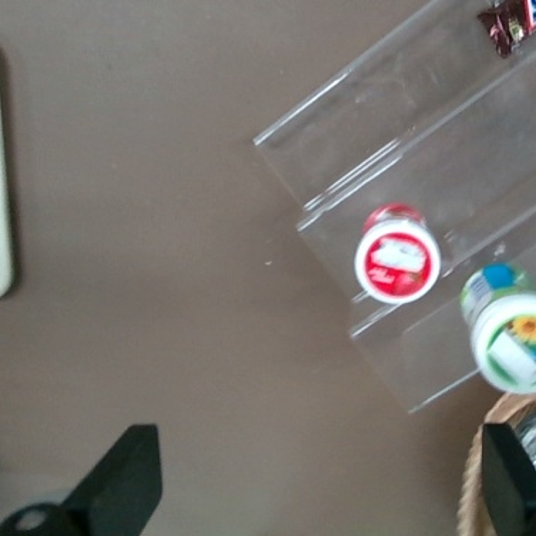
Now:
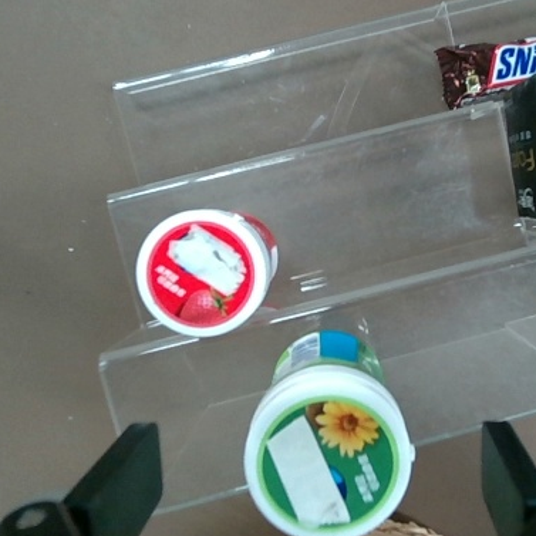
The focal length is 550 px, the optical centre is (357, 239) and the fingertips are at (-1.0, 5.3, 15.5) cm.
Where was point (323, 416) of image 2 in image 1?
[513, 328]
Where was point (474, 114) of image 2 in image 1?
[527, 65]
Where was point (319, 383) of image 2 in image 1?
[504, 310]
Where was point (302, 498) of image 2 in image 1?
[516, 373]
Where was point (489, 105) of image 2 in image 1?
out of view
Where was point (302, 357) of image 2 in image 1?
[479, 293]
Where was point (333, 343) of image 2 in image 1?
[493, 276]
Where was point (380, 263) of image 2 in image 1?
[497, 201]
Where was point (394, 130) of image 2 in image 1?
[473, 102]
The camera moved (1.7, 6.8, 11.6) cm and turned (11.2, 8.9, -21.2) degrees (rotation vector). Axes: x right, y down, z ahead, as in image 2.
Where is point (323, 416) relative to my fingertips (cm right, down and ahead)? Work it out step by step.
Match in image 1: (513, 328)
Lens distortion: small
With the camera's turn undone = (513, 328) rotated by (-11.2, -8.9, 21.2) degrees = (368, 475)
Parallax in y = 475 - 416 = 59 px
Pixels from centre = 475 - 239 = 236 px
Depth = (focal length · move down - pixels from centre · move ahead) / parallax = (550 · 6.8 - 236 · 11.6) / 59 = (3740 - 2737.6) / 59 = 1002.4 / 59 = 17.0 cm
Right of the camera = (x - centre x) · depth / focal length = (323 - 357) · 17.0 / 550 = -1.1 cm
Down from the camera = (y - centre y) · depth / focal length = (416 - 239) · 17.0 / 550 = 5.5 cm
From the fingertips = (right, down, depth) - fingertips = (-1.1, 5.5, 17.0) - (-1.0, 5.3, 15.5) = (-0.1, 0.2, 1.5) cm
Would closing now pinch that exact spot? maybe
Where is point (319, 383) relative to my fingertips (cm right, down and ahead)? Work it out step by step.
Match in image 1: (504, 310)
Lens distortion: small
With the camera's turn undone = (504, 310) rotated by (-11.2, -8.9, 21.2) degrees = (366, 453)
Parallax in y = 453 - 383 = 70 px
Pixels from centre = 453 - 239 = 214 px
Depth = (focal length · move down - pixels from centre · move ahead) / parallax = (550 · 6.8 - 214 · 11.6) / 70 = (3740 - 2482.4) / 70 = 1257.6 / 70 = 18.0 cm
Right of the camera = (x - centre x) · depth / focal length = (319 - 357) · 18.0 / 550 = -1.2 cm
Down from the camera = (y - centre y) · depth / focal length = (383 - 239) · 18.0 / 550 = 4.7 cm
From the fingertips = (right, down, depth) - fingertips = (-1.2, 4.7, 18.0) - (-1.0, 5.3, 15.5) = (-0.2, -0.6, 2.5) cm
Would closing now pinch that exact spot? no
